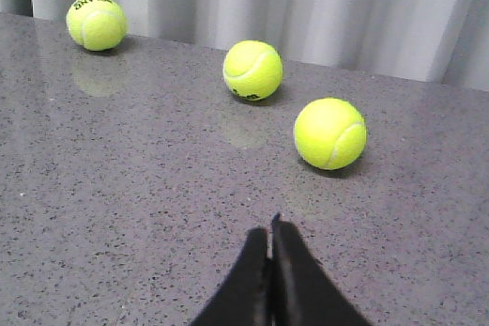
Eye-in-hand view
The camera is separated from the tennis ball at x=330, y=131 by 401 millimetres.
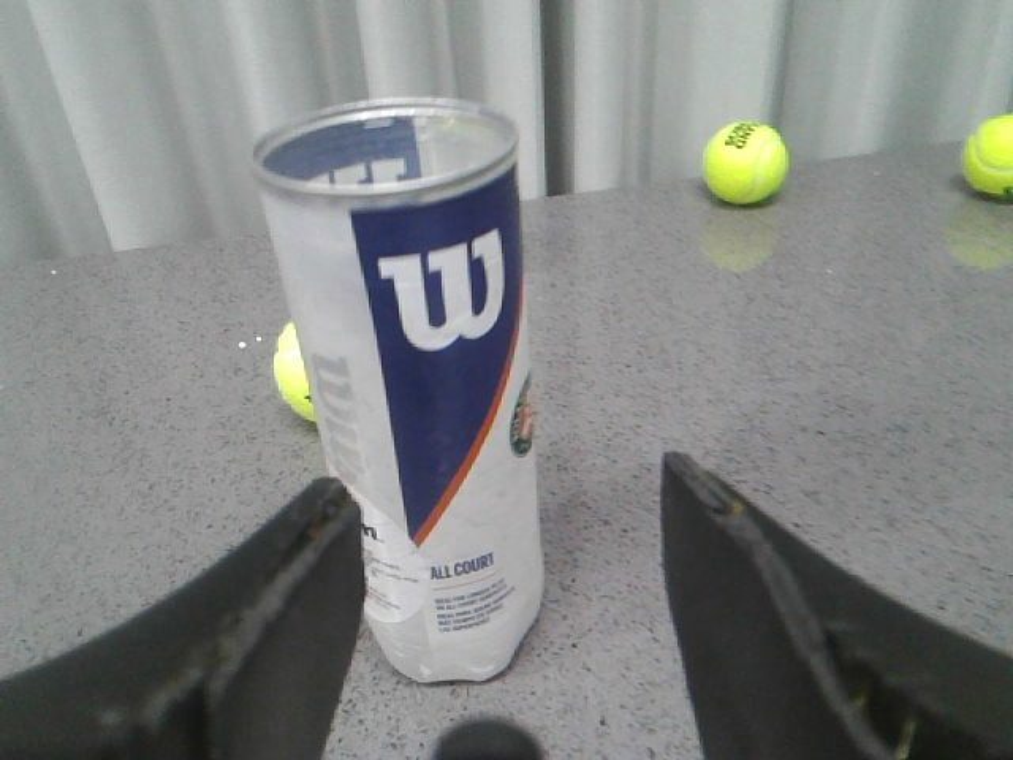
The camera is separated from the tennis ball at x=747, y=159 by 621 millimetres.
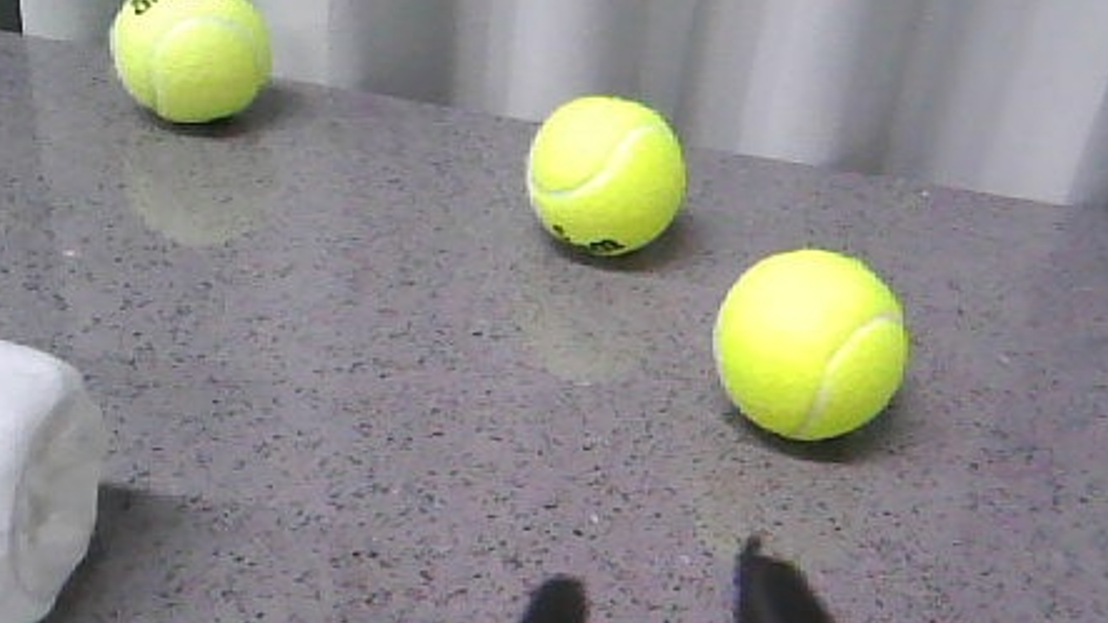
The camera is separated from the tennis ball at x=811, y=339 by 402 millimetres.
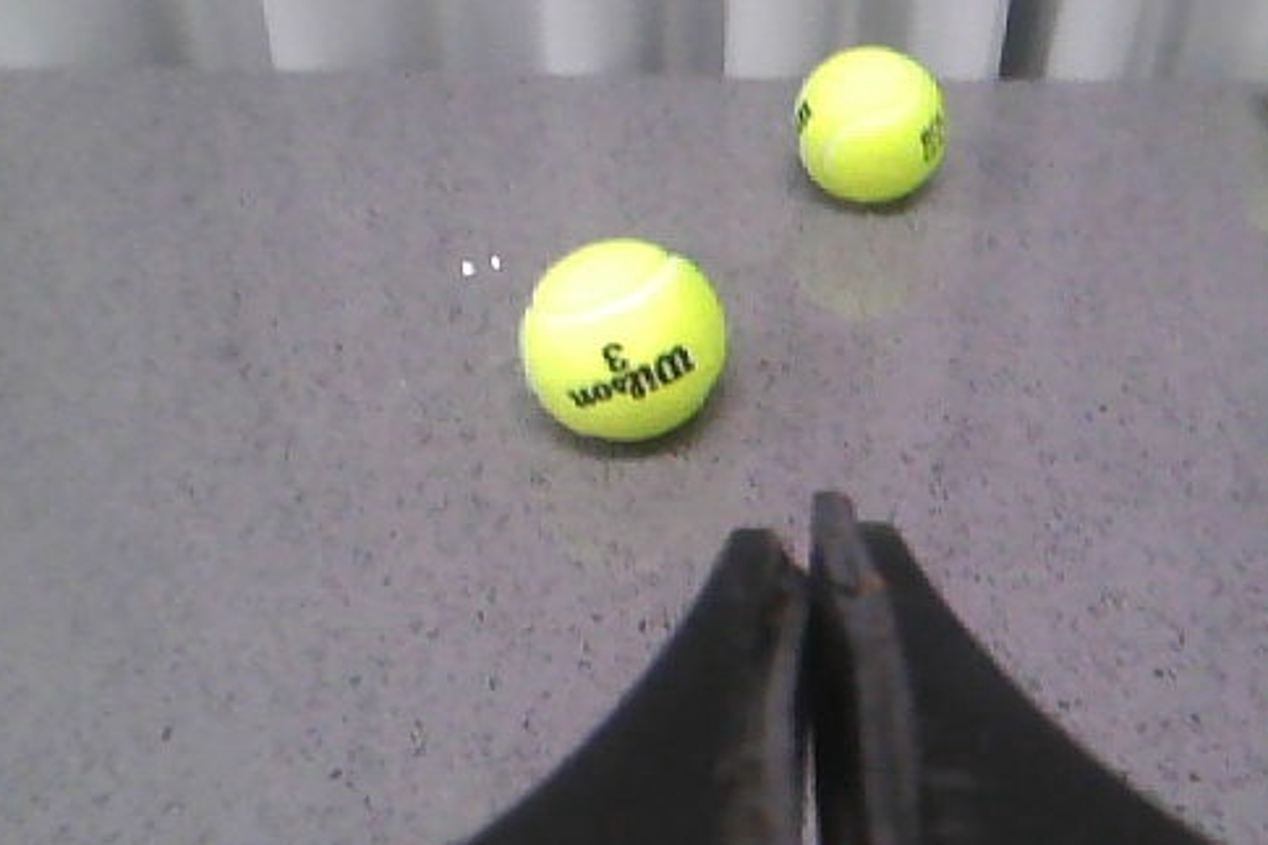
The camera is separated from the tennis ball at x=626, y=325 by 405 millimetres.
